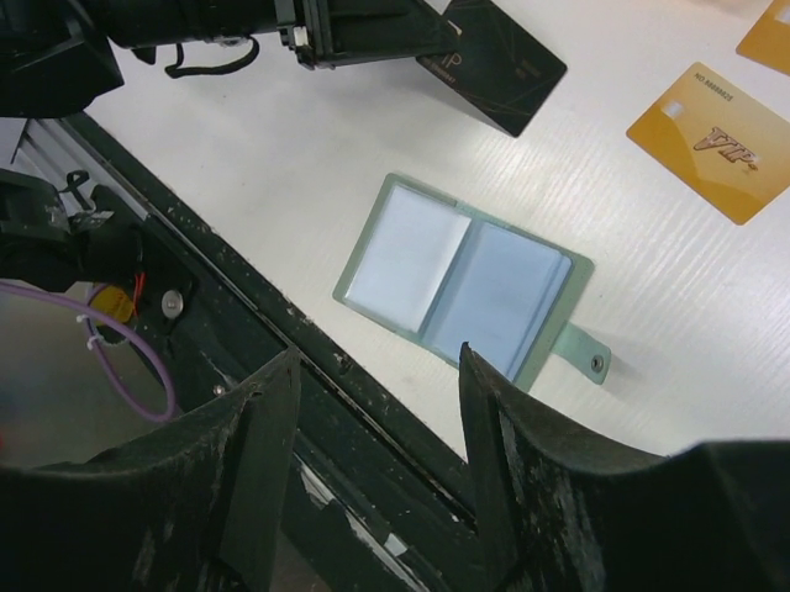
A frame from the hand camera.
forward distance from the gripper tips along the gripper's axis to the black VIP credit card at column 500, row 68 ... 9.2 inches
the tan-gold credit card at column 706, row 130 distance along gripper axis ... 6.6 inches
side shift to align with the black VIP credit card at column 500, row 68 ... 2.9 inches right
